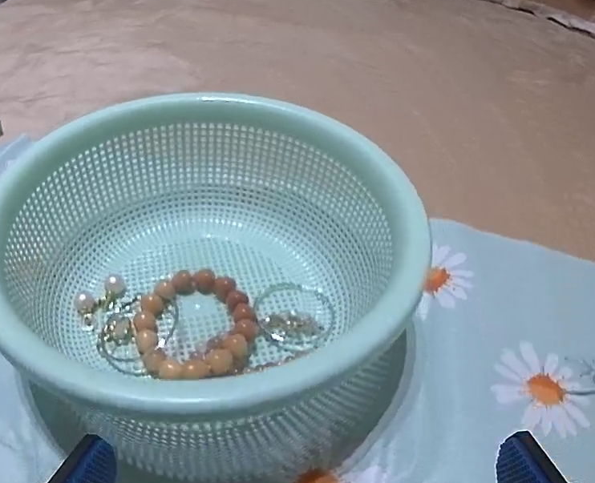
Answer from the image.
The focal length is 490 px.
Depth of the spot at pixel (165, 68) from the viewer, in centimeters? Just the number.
50.1
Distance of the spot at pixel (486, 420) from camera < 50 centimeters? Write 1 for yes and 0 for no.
1
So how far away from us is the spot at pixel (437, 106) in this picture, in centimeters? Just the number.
48.7
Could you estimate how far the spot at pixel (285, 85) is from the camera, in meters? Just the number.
0.487
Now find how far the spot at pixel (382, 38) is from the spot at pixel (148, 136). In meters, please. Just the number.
0.482
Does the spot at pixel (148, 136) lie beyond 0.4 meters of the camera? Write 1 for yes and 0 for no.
0
